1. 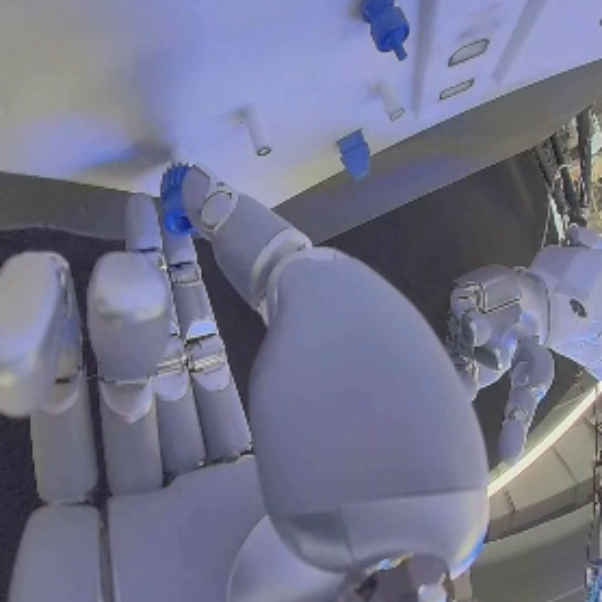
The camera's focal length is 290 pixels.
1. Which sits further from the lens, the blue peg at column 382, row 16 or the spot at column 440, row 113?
The more distant is the spot at column 440, row 113.
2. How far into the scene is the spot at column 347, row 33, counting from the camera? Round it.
4 inches from the camera.
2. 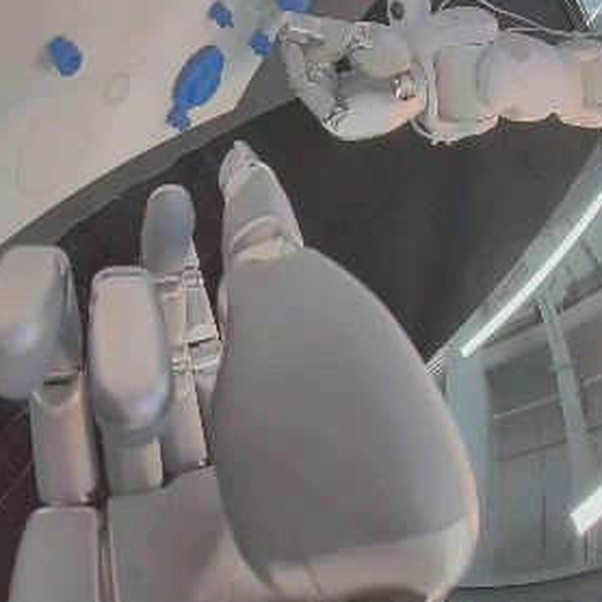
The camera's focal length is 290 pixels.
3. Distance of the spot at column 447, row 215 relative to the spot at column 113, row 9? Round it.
Best guess: 48 inches.
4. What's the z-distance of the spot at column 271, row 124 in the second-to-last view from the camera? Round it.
The depth is 6 inches.
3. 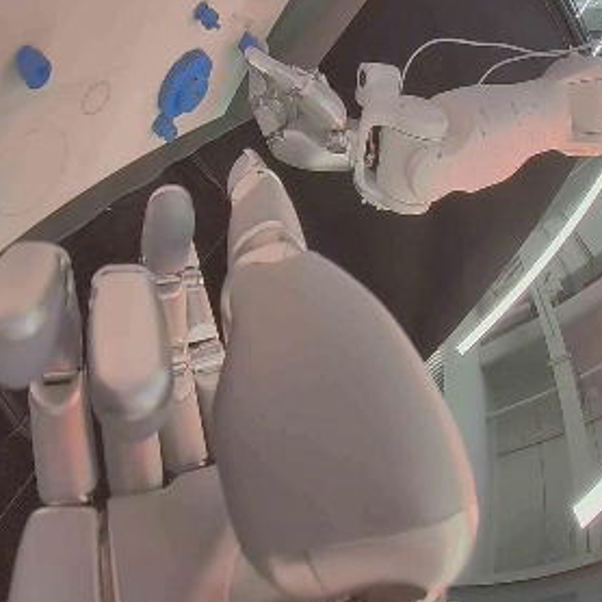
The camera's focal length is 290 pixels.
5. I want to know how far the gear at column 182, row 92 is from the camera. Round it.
The depth is 9 inches.
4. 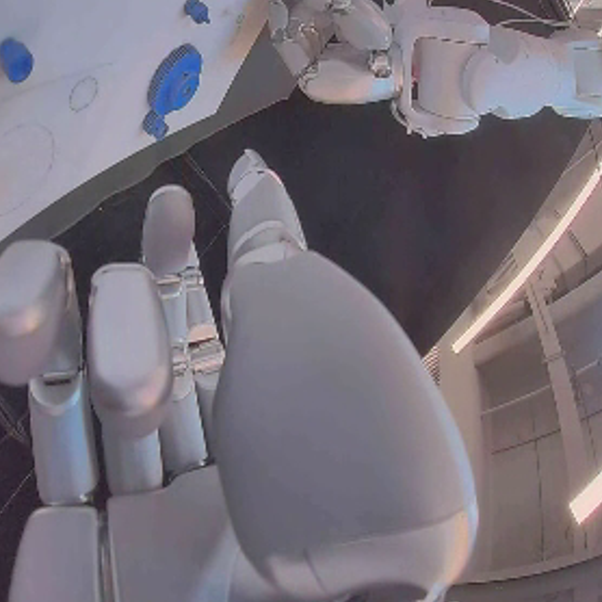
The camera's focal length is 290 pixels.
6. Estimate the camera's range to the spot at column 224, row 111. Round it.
Approximately 16 inches.
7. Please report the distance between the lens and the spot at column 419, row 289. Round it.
The camera is 48 inches from the spot at column 419, row 289.
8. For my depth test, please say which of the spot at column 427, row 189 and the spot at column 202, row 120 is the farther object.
The spot at column 427, row 189 is farther.
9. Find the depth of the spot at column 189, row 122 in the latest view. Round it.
13 inches.
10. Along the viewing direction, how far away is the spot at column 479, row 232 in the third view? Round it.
Looks like 44 inches.
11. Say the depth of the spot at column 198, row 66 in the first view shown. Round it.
Somewhere near 3 inches.
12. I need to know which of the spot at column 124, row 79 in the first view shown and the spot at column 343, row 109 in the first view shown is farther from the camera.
Looks like the spot at column 343, row 109 in the first view shown.
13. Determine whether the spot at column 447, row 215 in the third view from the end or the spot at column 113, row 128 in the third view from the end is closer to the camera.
I'd say the spot at column 113, row 128 in the third view from the end.
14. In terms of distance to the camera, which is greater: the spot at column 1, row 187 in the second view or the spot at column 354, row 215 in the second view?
The spot at column 354, row 215 in the second view is further.
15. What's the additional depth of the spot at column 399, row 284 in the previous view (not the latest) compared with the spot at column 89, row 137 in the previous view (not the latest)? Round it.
by 41 inches
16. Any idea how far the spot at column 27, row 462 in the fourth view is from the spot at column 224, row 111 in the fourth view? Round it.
28 inches
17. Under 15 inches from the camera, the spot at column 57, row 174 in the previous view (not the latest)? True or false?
true
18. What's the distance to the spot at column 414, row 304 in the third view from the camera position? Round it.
49 inches from the camera.
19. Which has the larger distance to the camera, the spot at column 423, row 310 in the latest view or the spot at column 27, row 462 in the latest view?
The spot at column 423, row 310 in the latest view is farther.
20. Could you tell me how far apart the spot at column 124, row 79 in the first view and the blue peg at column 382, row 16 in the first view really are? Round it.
Roughly 4 inches.
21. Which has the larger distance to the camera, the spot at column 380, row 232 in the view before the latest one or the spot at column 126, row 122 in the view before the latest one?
It's the spot at column 380, row 232 in the view before the latest one.
